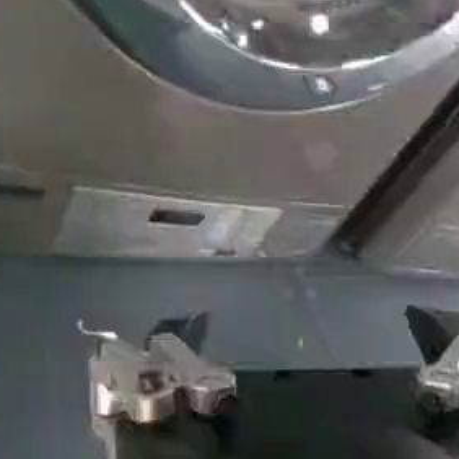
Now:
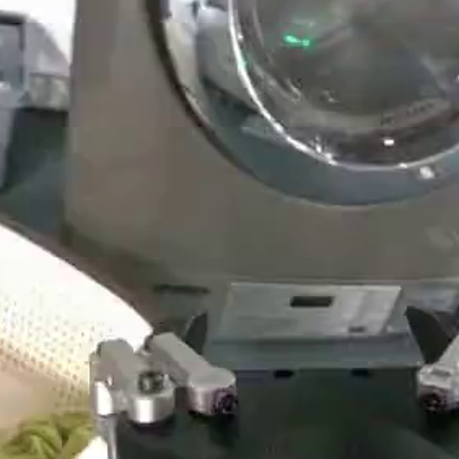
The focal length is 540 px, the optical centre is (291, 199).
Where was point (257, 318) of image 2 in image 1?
[104, 232]
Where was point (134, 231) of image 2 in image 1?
out of view
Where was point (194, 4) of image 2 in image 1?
out of view
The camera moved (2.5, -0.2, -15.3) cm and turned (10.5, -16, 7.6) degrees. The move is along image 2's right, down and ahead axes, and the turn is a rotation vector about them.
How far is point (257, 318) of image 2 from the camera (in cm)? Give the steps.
Match in image 1: (104, 232)
Lens distortion: small
With the camera's turn undone = (104, 232) rotated by (-10.5, 16, -7.6) degrees = (271, 344)
Shift in y = 344 − 318 = 26 px
Pixels from centre = 344 − 199 = 145 px
Depth = (focal length × move down − pixels from centre × move ahead) ÷ shift = (540 × (-0.2) − 145 × (-15.3)) ÷ 26 = (-108 − (-2218.5)) ÷ 26 = 2110.5 ÷ 26 = 81.2 cm
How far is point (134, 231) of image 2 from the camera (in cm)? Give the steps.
Match in image 1: out of view, so can't triangulate
Estimated depth ≈ 68.6 cm
